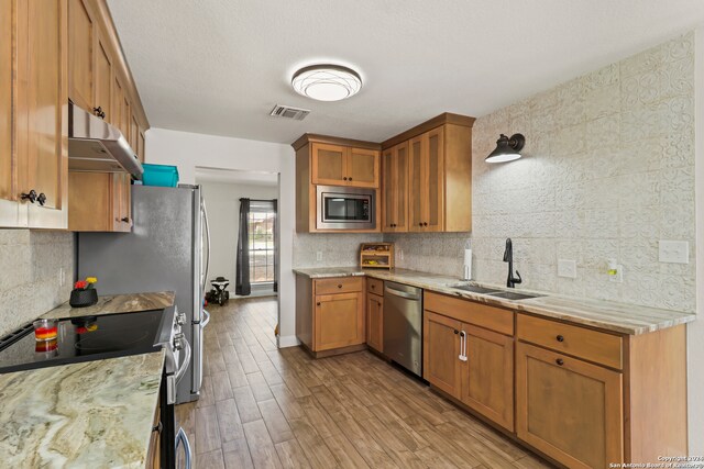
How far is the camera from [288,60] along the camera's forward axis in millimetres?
2127

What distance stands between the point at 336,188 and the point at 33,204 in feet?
10.1

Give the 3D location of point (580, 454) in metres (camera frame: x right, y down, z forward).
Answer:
(1.18, 1.14, 1.79)

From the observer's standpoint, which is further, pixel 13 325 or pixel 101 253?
pixel 101 253

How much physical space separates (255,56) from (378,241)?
2.92 metres

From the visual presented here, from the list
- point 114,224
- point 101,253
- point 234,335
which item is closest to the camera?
point 114,224

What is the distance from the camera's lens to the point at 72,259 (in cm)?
235

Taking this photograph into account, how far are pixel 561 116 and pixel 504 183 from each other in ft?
2.12

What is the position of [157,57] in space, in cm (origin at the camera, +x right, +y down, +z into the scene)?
(-117, -107, 209)

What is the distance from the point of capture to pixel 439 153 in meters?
3.20

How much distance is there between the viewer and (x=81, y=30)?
143 cm

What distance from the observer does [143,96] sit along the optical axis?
8.68 ft

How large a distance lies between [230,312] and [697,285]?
570 centimetres

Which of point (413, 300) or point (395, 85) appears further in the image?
point (413, 300)

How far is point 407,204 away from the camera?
3.65 metres

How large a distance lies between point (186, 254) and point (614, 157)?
3.02m

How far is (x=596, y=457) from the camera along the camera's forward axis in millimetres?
1726

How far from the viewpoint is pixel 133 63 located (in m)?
2.14

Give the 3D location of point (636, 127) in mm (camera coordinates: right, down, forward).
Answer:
(1686, -633, 2059)

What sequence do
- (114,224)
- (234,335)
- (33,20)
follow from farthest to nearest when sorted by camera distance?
(234,335) → (114,224) → (33,20)

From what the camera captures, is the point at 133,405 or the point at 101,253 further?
the point at 101,253

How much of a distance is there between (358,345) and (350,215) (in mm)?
1460

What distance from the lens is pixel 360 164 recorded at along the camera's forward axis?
400cm
